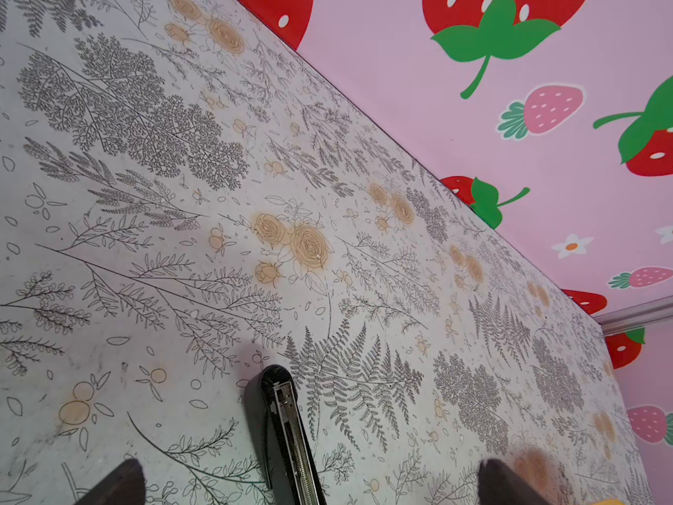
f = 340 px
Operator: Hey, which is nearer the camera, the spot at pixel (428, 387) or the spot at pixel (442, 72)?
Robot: the spot at pixel (428, 387)
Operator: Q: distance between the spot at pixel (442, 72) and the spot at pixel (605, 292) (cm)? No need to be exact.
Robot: 59 centimetres
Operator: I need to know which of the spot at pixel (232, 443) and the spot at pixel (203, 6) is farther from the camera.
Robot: the spot at pixel (203, 6)
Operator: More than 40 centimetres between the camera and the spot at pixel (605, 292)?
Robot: yep
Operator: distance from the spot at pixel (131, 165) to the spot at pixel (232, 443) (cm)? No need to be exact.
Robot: 19 centimetres
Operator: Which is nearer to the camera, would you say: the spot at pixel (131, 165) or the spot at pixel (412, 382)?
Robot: the spot at pixel (131, 165)
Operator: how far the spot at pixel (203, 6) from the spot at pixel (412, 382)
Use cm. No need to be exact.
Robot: 40 centimetres
